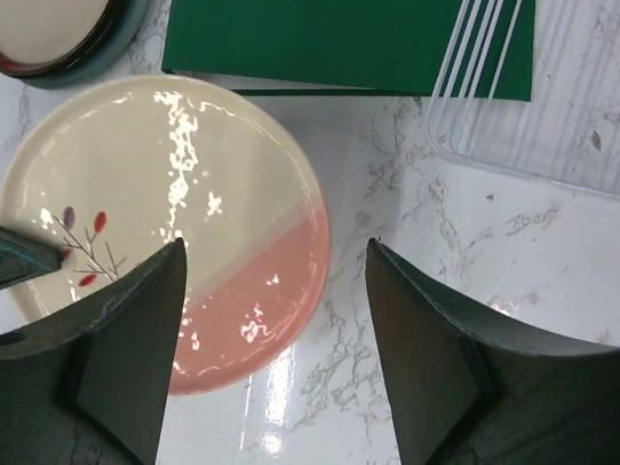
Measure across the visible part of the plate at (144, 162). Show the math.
Actual span ≈ 19.8 cm
Edge pixels: (19, 150), (317, 301)
Span in the image = √((317 - 19)² + (301 - 150)²) = 334 px
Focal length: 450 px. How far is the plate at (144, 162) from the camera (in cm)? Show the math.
Depth = focal length · actual span / span in the image = 450 · 19.8 / 334 = 26.7 cm
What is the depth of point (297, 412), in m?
0.366
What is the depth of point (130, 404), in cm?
9.3
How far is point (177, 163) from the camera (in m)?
0.268
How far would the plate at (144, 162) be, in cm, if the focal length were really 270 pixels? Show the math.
Depth = focal length · actual span / span in the image = 270 · 19.8 / 334 = 16.0 cm
